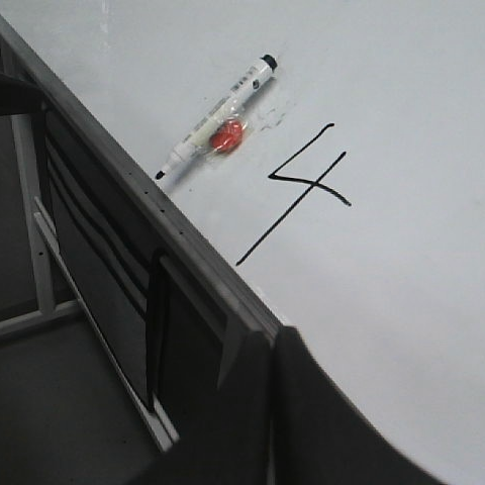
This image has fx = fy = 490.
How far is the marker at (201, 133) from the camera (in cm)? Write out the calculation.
Physical size ≈ 13.2 cm
Edges: (158, 179), (273, 58)
Apparent size = sqrt((273 - 158)^2 + (179 - 58)^2) = 167 px
Distance = focal length * physical size / apparent size = 490 * 13.2 / 167 = 38.7 cm
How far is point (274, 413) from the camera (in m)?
0.094
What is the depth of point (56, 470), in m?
1.071
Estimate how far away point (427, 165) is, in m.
0.305
